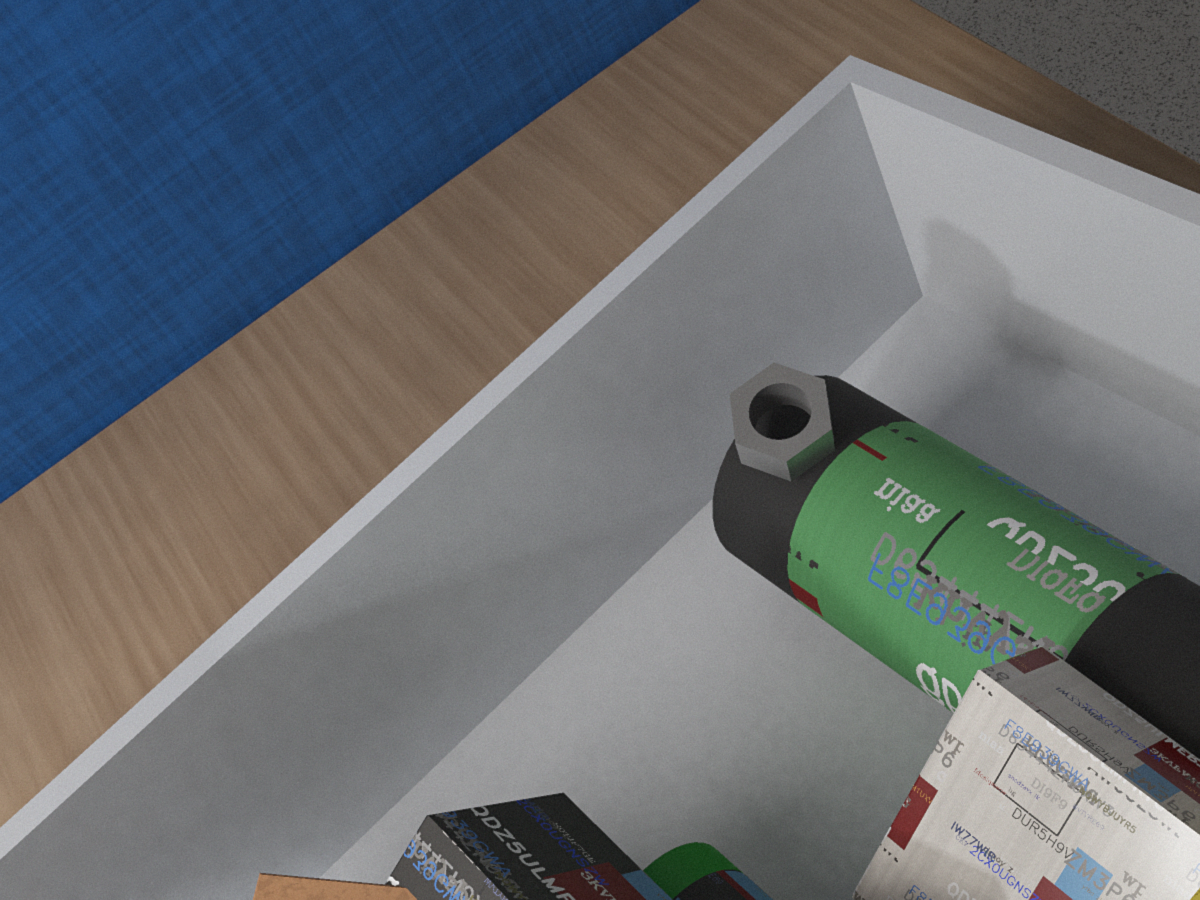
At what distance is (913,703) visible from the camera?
613 millimetres

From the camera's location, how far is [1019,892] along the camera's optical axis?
47.6 cm

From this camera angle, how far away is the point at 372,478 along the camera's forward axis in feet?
2.584

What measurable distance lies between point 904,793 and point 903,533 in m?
0.093

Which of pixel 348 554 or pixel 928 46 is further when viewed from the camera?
pixel 928 46

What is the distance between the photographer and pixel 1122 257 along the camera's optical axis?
0.591 m

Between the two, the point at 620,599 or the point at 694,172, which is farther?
the point at 694,172

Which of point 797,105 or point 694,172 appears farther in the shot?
point 694,172

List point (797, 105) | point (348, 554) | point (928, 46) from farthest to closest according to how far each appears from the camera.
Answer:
point (928, 46) > point (797, 105) > point (348, 554)

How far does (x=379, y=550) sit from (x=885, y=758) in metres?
0.187

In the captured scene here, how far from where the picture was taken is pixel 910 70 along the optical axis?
2.712 feet

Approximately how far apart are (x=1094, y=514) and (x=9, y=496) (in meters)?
0.535

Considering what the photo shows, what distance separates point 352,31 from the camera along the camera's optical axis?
0.841m

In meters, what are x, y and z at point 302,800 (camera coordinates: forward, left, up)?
(0.635, 0.107, -0.126)

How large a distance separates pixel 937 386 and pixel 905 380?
14mm

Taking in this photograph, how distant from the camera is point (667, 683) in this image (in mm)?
656

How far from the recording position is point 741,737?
24.79 inches

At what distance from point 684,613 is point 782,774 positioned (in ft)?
0.275

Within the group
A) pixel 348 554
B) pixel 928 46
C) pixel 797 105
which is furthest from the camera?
pixel 928 46

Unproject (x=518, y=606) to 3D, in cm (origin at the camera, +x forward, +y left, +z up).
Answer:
(66.1, 3.1, -5.9)

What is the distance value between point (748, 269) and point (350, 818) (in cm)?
25.2

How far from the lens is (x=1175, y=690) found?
0.497m

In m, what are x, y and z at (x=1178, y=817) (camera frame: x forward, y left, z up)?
(0.447, -0.146, -0.093)
